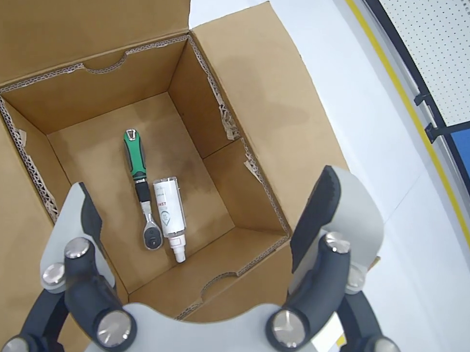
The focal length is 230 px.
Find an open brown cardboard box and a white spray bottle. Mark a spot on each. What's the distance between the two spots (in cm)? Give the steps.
Open brown cardboard box: pixel (94, 103), depth ~ 34.5 cm
White spray bottle: pixel (168, 212), depth ~ 36.1 cm
Difference in the image plane ~ 19.9 cm
Depth difference = 36.1 - 34.5 = 1.6 cm
Total distance = sqrt(difference in the image plane**2 + depth difference**2) = sqrt(19.9**2 + 1.6**2) = 20.0 cm
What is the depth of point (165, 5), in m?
0.250
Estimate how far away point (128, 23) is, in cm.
24.5
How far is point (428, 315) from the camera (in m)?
1.530
